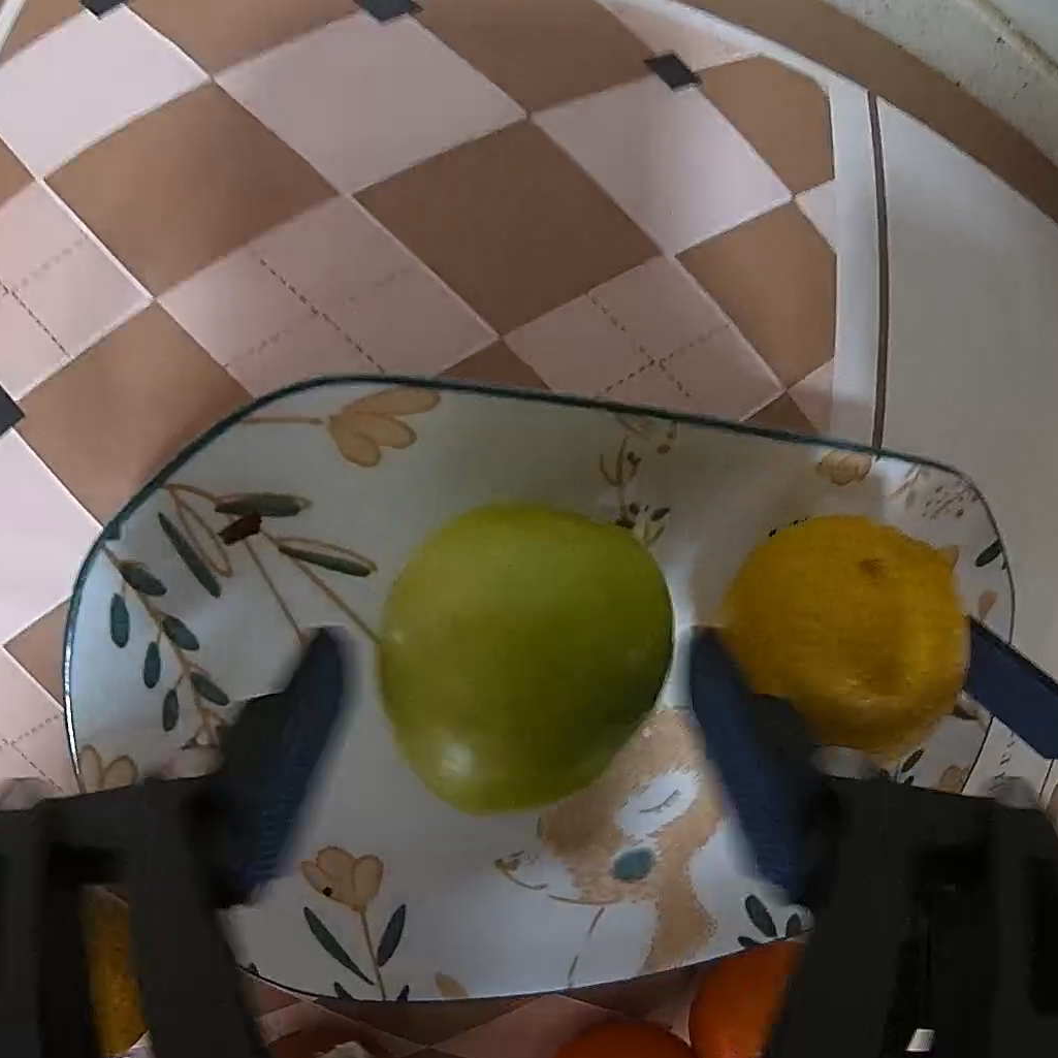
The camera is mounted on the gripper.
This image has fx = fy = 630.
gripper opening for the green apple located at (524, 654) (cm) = 5.0
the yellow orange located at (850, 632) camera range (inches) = 4.3
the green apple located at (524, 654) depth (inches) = 3.7
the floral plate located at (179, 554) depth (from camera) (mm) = 113
